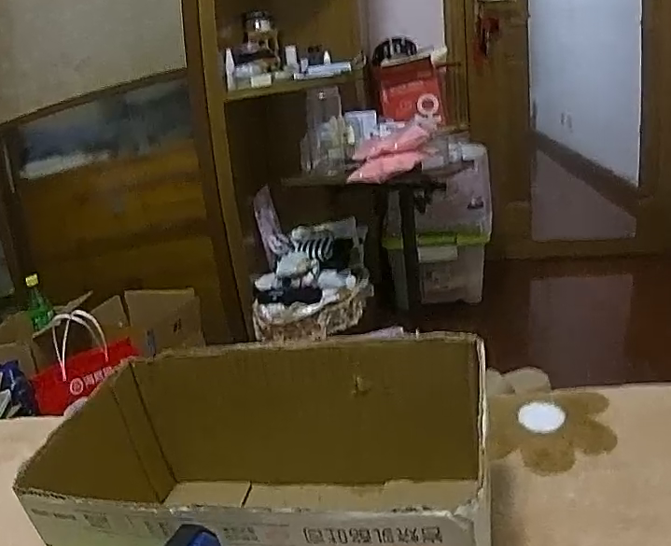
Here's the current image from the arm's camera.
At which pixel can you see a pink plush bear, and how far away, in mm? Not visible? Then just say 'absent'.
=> absent
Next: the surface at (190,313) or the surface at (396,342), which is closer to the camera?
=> The surface at (396,342) is closest.
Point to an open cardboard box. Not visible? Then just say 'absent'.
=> (285,492)
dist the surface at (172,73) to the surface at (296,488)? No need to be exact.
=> 1147 millimetres or so.
